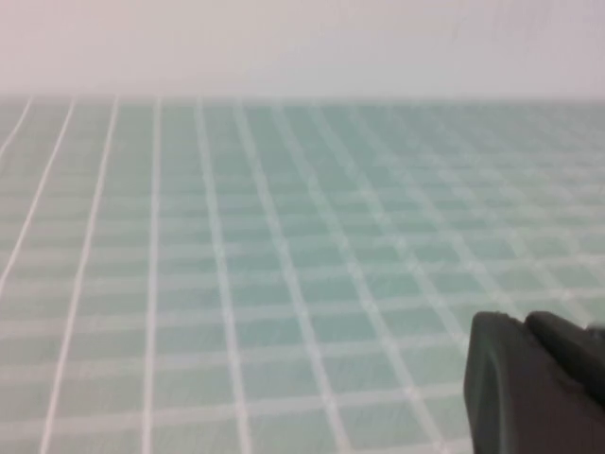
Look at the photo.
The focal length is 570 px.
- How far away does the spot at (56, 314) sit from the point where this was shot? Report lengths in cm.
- 33.0 cm
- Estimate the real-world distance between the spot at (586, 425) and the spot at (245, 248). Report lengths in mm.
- 334 mm
